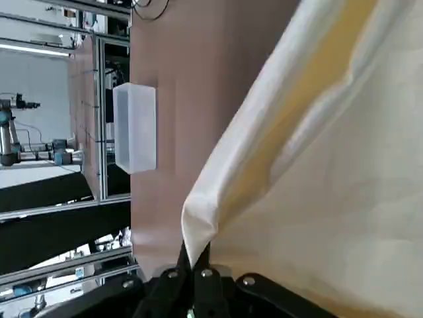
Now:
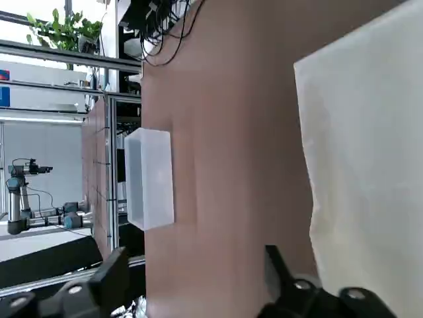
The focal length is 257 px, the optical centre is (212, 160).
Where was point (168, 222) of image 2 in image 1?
[151, 167]
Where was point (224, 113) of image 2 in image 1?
[201, 81]
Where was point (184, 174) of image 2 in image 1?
[165, 128]
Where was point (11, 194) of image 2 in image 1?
[1, 128]
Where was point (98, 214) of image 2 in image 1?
[88, 154]
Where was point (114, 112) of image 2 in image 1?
[102, 54]
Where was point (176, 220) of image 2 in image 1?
[157, 166]
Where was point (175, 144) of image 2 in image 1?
[159, 99]
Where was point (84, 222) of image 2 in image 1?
[73, 159]
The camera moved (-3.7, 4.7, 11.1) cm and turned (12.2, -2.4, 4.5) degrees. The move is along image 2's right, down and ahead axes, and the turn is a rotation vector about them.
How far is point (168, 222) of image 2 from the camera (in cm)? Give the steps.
Same point in image 1: (151, 167)
Lens distortion: small
Corrected for the turn = (151, 167) rotated by (-12.2, 2.4, -4.5) degrees = (164, 227)
Disparity in y = 227 - 222 = 5 px, too small to triangulate
Estimated depth ≈ 81.2 cm
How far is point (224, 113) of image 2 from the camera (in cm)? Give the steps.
Same point in image 1: (201, 81)
Lens distortion: small
Corrected for the turn = (201, 81) rotated by (-12.2, 2.4, -4.5) degrees = (208, 139)
Disparity in y = 139 - 113 = 26 px
Pixels from centre = 139 - 160 = -21 px
Depth = (focal length × move down - pixels from centre × move ahead) / disparity = (257 × 4.7 - (-21) × 11.1) / 26 = (1207.9 - (-233.1)) / 26 = 1441 / 26 = 55.4 cm
